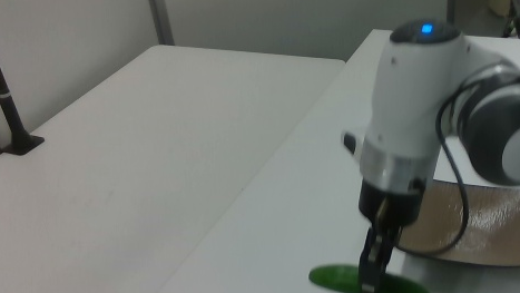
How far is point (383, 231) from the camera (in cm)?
79.9
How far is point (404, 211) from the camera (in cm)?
78.5
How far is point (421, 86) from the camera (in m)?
0.686
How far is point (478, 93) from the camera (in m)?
0.693
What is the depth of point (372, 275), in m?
0.811
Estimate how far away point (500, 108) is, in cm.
65.6
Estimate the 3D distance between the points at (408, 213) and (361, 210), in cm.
5.7
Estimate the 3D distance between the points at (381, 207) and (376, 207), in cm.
0.6
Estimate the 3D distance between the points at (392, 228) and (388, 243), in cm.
3.3
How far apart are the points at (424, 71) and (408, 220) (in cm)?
19.0
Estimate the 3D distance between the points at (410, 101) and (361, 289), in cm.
27.8
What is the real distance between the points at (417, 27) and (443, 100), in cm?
8.0
